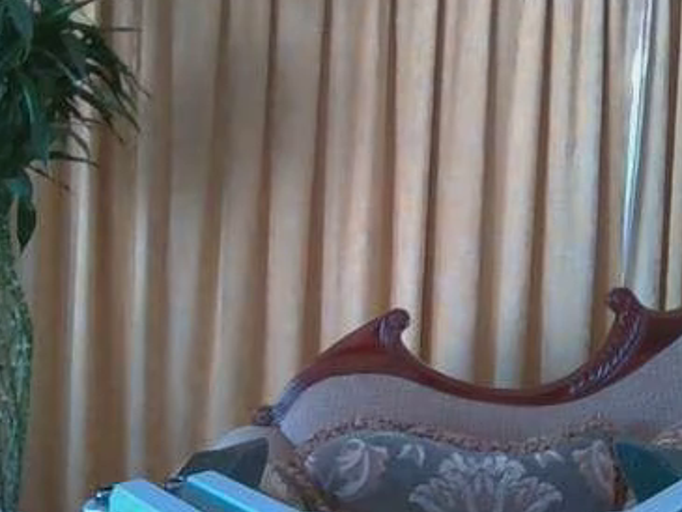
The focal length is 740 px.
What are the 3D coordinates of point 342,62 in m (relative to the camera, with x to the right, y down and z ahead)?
(0.009, -0.609, 2.352)

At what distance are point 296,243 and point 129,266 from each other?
533 mm

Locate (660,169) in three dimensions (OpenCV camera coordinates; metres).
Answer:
(1.001, -0.274, 2.235)

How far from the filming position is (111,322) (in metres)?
2.427

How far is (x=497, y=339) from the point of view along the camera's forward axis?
7.567ft

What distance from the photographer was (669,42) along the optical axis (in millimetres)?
2239

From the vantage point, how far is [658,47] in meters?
2.236

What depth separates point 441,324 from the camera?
2.317 m

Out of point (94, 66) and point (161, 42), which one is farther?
point (161, 42)

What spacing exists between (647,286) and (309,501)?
1304 mm

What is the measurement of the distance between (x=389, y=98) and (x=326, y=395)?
40.47 inches

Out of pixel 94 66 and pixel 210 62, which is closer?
pixel 94 66

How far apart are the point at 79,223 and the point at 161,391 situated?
1.953ft

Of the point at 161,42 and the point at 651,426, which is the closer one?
the point at 651,426

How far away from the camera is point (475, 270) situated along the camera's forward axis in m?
2.289

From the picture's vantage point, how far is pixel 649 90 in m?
2.236

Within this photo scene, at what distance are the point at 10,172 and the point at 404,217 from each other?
43.90 inches

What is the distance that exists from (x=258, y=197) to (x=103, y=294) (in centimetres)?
58.7

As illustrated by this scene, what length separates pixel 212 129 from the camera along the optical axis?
2391 mm

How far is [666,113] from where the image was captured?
223.9 cm

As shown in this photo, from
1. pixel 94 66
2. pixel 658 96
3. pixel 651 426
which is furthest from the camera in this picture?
pixel 658 96

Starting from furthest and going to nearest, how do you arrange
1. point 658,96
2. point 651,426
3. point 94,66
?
1. point 658,96
2. point 94,66
3. point 651,426

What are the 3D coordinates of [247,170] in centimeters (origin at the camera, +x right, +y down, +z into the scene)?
(-29.3, -26.9, 238.7)
